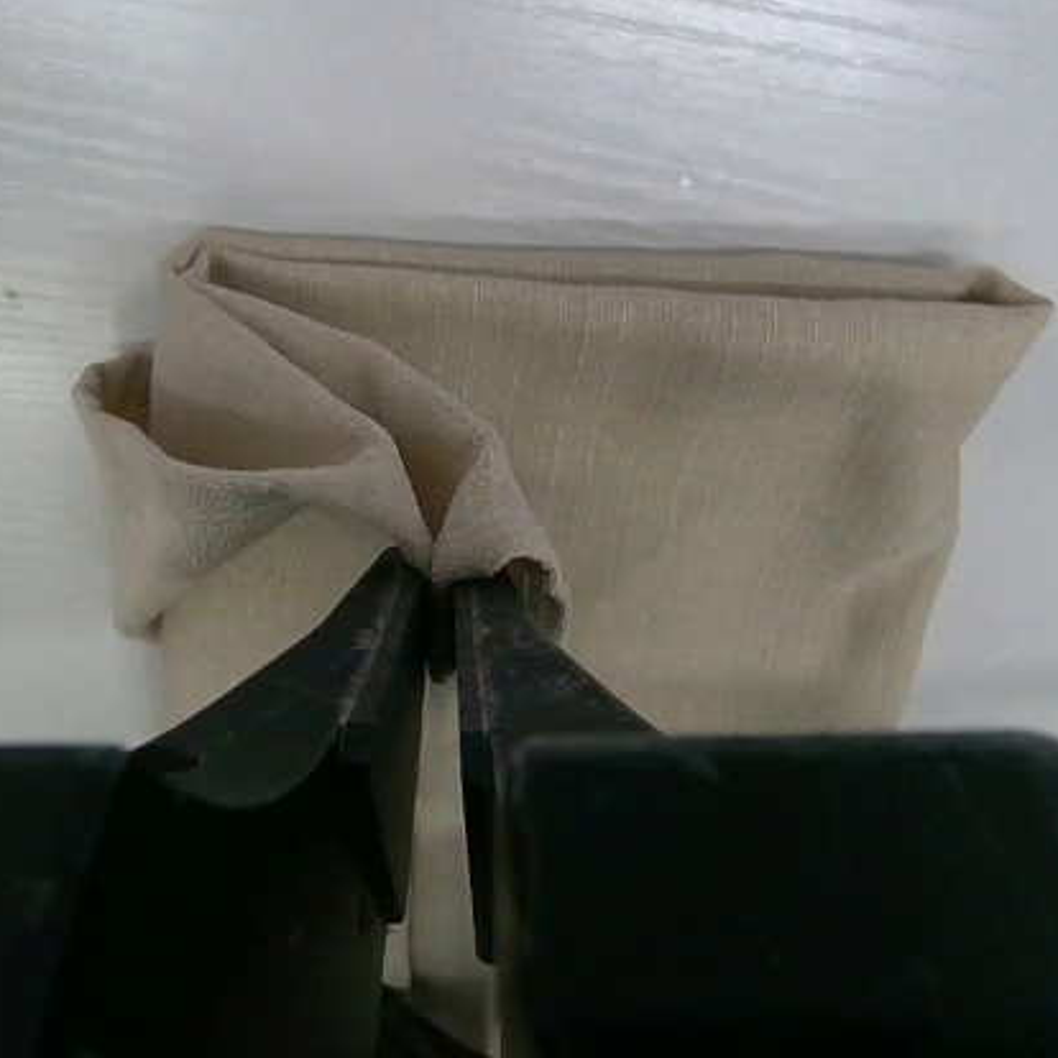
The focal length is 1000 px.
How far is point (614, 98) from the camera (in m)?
0.17
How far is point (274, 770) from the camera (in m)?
0.07
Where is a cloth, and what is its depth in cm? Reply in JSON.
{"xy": [704, 445], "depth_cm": 19.9}
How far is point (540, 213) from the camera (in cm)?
18.1
